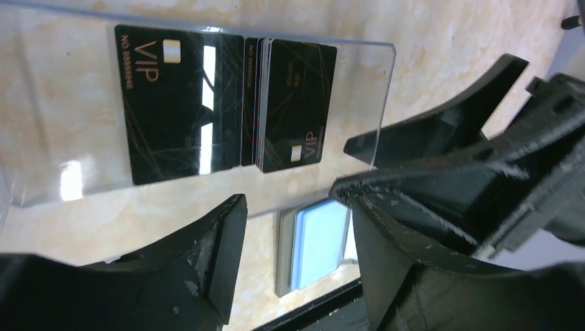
**How wide should I open the fingers to get around the black credit card at (181, 78) (m)? Roughly is fine. Tell me briefly.**
Side to side, the width of the black credit card at (181, 78) is about 0.07 m.

